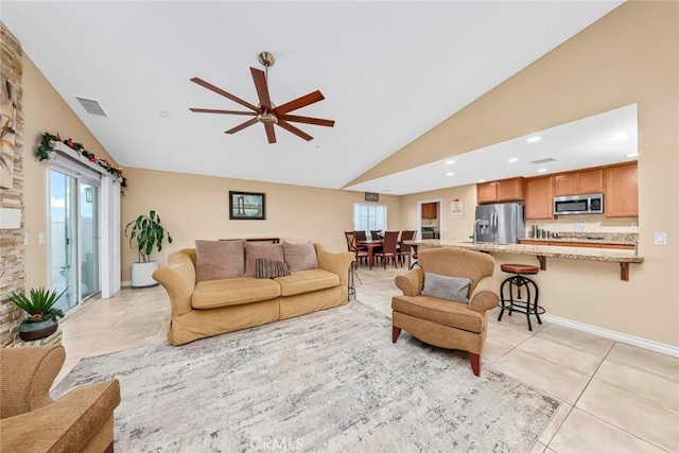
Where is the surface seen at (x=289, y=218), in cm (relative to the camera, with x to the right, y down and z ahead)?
(-131, -22, 625)

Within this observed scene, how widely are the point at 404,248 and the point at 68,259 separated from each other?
631 centimetres

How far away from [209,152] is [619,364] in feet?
18.9

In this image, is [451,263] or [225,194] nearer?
[451,263]

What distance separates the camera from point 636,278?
2291 millimetres

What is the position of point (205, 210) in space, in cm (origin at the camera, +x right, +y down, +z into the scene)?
(-293, -35, 523)

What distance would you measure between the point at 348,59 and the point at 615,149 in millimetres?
3829

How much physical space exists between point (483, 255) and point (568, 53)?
245 cm

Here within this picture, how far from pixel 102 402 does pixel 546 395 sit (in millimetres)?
2526

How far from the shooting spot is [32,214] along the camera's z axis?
2.29m

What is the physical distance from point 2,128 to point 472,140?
4922 millimetres

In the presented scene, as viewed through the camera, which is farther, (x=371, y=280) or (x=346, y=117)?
(x=371, y=280)

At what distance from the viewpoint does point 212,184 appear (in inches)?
208

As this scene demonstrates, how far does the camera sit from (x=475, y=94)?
3.42 meters

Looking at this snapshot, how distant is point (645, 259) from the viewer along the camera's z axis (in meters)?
2.23

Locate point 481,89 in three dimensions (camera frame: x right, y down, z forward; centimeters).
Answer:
(197, -190, 333)

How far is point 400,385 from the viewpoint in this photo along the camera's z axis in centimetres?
175

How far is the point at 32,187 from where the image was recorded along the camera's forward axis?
2.28 metres

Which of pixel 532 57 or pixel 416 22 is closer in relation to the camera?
pixel 416 22

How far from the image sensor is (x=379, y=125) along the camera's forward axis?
13.2 ft

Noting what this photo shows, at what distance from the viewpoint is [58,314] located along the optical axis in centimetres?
211

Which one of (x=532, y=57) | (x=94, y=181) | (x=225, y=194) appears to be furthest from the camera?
(x=225, y=194)

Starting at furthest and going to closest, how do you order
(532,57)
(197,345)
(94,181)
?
1. (94,181)
2. (532,57)
3. (197,345)
